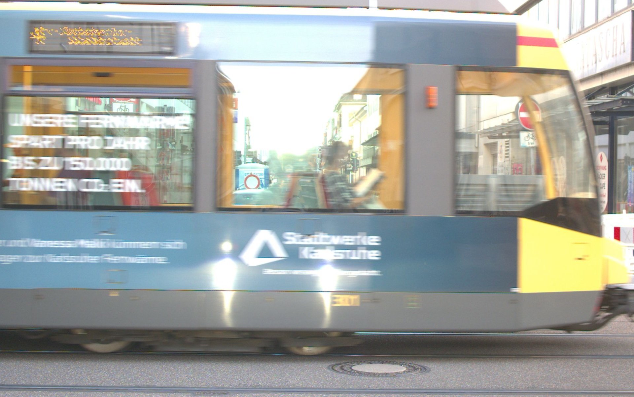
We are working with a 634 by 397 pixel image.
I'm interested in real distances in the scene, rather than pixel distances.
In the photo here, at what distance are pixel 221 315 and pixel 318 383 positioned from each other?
119 cm

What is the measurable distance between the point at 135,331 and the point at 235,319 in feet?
3.04

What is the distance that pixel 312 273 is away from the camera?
31.0 feet

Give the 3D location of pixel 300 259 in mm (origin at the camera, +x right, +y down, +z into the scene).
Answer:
(-117, 542, 9464)

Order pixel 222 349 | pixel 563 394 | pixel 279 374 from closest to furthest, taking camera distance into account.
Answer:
1. pixel 563 394
2. pixel 279 374
3. pixel 222 349

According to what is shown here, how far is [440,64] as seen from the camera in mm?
9552

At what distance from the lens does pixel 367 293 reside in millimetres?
9443

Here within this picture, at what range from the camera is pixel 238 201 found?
9471mm

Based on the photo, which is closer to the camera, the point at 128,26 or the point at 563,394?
the point at 563,394

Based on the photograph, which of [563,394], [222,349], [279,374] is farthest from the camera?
[222,349]

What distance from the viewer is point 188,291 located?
9.45 metres

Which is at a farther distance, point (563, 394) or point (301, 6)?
point (301, 6)

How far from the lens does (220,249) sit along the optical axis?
9.43 metres

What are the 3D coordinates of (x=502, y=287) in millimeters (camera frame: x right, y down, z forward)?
(1585, 784, 9586)

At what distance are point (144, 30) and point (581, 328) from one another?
4.47 meters

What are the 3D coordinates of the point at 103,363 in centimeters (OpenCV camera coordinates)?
(-175, 139, 941)

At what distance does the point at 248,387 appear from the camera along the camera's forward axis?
28.0 feet

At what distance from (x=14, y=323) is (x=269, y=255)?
2.18 metres

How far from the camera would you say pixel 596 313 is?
979cm

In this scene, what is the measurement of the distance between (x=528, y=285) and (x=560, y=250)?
16.4 inches

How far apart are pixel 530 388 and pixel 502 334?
3.14 feet

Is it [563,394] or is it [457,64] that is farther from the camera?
[457,64]

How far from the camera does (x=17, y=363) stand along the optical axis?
947 centimetres
